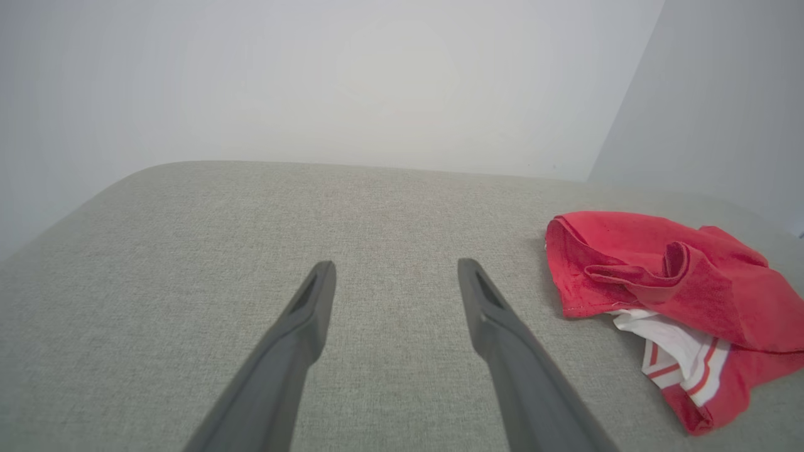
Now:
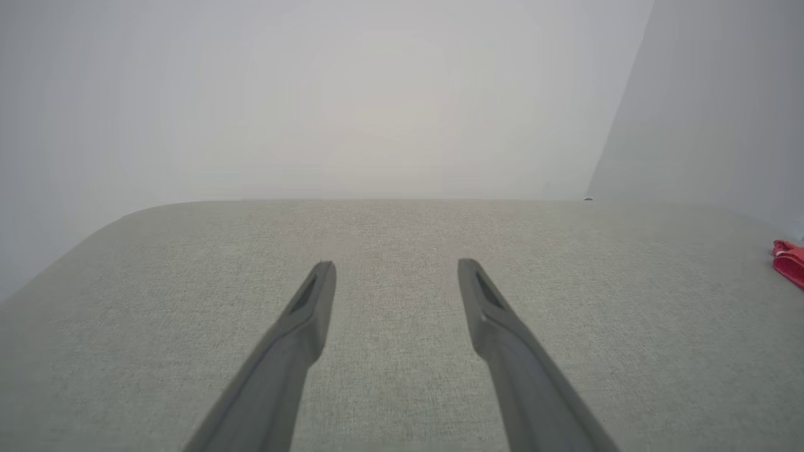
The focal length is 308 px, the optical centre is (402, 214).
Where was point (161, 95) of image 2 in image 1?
[179, 54]
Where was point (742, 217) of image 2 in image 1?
[734, 208]
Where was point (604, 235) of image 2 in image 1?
[598, 211]
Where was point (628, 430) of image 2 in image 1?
[600, 370]
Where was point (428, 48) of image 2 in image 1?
[443, 22]
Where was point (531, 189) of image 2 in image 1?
[533, 171]
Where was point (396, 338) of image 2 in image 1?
[400, 282]
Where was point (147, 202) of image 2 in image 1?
[160, 160]
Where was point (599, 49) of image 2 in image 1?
[612, 34]
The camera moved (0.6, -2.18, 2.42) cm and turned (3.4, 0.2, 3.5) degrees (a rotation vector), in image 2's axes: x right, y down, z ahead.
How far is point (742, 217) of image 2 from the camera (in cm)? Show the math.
Match in image 1: (734, 208)
Lens distortion: too large to triangulate
Depth ~ 49.6 cm
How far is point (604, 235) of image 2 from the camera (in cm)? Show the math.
Match in image 1: (598, 211)
Lens distortion: small
Corrected for the turn = (598, 211) rotated by (-3.4, -0.2, -3.5) degrees = (597, 217)
Disparity in y = 217 - 235 = -18 px
Pixels from centre = 217 - 214 = 3 px
Depth = (focal length * move down - pixels from centre * move ahead) / disparity = (308 * (-2.18) - 3 * 2.42) / (-18) = (-671.44 - 7.26) / (-18) = -678.7 / (-18) = 37.7 cm
